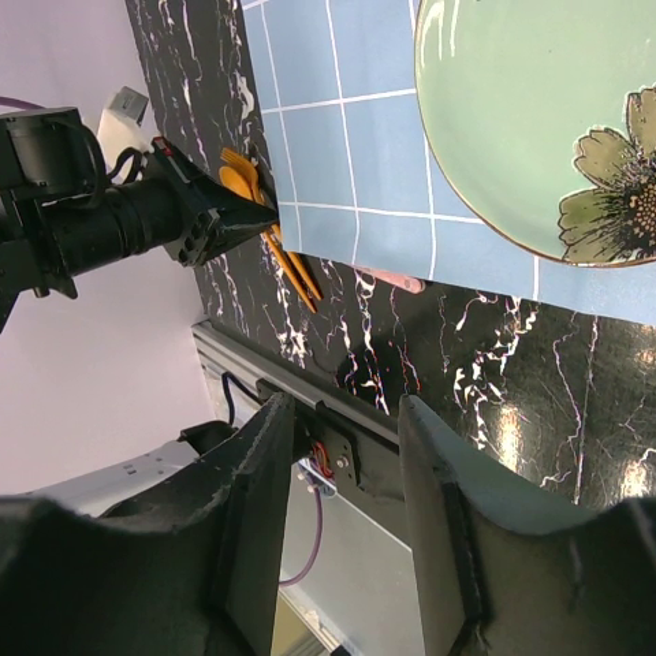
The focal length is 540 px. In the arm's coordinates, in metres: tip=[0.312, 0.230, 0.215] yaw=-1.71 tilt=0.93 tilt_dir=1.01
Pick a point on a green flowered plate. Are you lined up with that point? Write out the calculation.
Green flowered plate: pixel (602, 129)
Spot straight below the gripper: (646, 249)
Error right in the picture: about -0.040 m
Error up in the picture: about 0.047 m
Picture right, in the arm's axes = (cos(yaw), sin(yaw)) = (cos(-1.71), sin(-1.71)) = (-0.139, -0.990)
Picture up, in the arm's axes = (-sin(yaw), cos(yaw)) = (0.990, -0.139)
Move = error right * picture right + error up * picture up = -0.040 * (-0.139, -0.990) + 0.047 * (0.990, -0.139) = (0.052, 0.033) m
Target = tip + move = (0.312, 0.230) + (0.052, 0.033) = (0.364, 0.263) m
Distance to move = sqrt(0.052^2 + 0.033^2) = 0.062 m
Lined up (within 0.02 m)? 0.062 >= 0.02, so no
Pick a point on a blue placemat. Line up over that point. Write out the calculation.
Blue placemat: pixel (365, 194)
Spot straight below the gripper: (646, 249)
Error right in the picture: about -0.222 m
Error up in the picture: about -0.026 m (measured in the arm's xy plane; from this camera angle, the point appears above the landing spot)
Picture right, in the arm's axes = (cos(yaw), sin(yaw)) = (cos(-1.71), sin(-1.71)) = (-0.139, -0.990)
Picture up, in the arm's axes = (-sin(yaw), cos(yaw)) = (0.990, -0.139)
Move = error right * picture right + error up * picture up = -0.222 * (-0.139, -0.990) + (-0.026) * (0.990, -0.139) = (0.005, 0.223) m
Target = tip + move = (0.312, 0.230) + (0.005, 0.223) = (0.317, 0.453) m
Distance to move = sqrt(0.005^2 + 0.223^2) = 0.223 m
Lined up before moving (within 0.02 m)? 0.223 >= 0.02, so no
